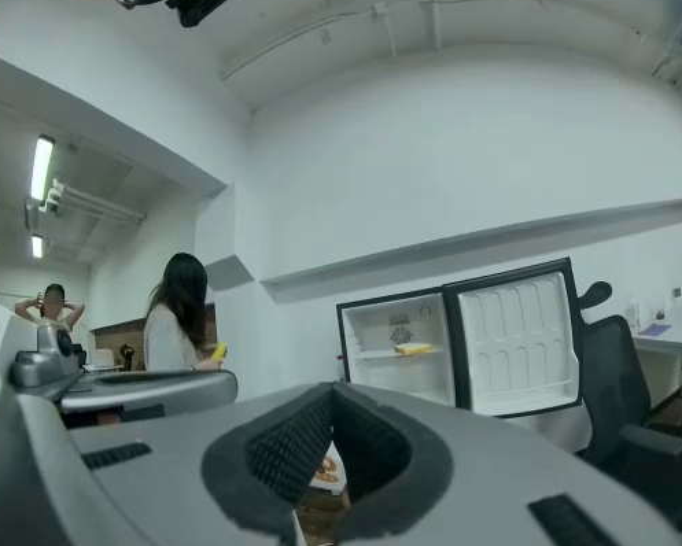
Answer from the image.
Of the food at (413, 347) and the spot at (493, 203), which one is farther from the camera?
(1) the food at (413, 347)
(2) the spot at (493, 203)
(2)

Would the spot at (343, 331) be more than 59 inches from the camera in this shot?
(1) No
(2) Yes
(1)

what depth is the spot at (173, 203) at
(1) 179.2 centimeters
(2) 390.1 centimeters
(1)

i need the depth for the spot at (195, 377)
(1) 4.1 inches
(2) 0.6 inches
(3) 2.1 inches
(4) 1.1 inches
(1)

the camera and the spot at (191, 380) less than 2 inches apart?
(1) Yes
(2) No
(2)

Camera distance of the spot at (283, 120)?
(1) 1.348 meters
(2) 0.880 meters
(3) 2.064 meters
(1)

